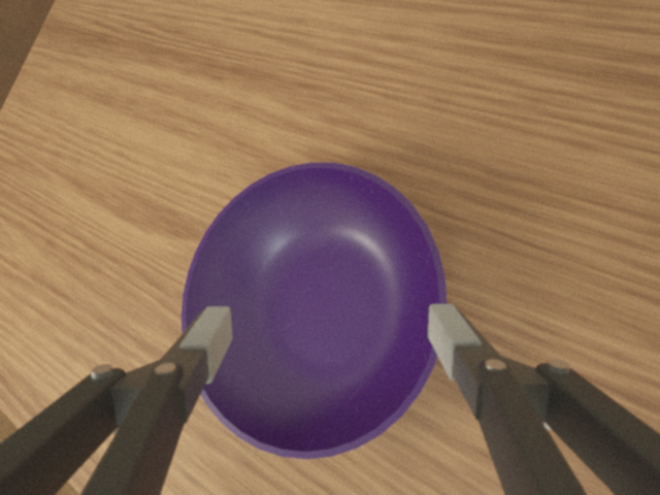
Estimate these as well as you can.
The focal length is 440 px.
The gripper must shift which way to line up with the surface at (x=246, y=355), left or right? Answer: left
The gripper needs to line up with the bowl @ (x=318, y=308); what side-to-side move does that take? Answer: left: 0.6 cm
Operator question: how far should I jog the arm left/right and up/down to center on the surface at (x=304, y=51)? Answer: left: 1.6 cm and up: 11.5 cm
